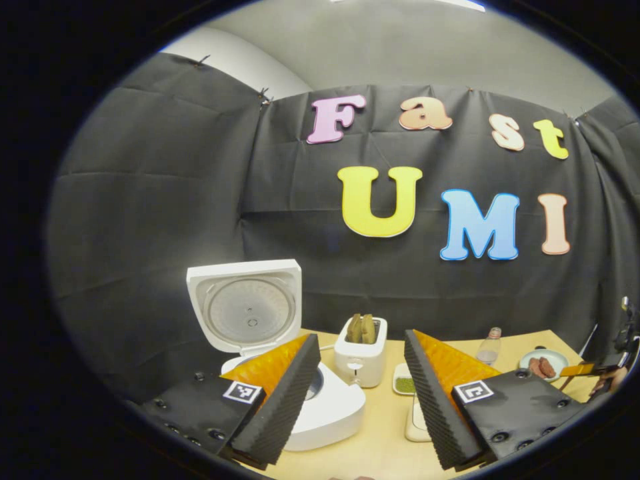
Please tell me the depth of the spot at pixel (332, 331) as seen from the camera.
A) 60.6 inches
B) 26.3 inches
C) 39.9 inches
C
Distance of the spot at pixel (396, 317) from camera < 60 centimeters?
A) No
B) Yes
A
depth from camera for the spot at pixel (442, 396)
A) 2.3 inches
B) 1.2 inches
A
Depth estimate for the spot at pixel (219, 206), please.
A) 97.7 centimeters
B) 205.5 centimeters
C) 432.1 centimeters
A
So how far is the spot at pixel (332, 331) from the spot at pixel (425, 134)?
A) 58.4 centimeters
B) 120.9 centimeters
B
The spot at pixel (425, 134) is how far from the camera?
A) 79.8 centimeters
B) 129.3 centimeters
A
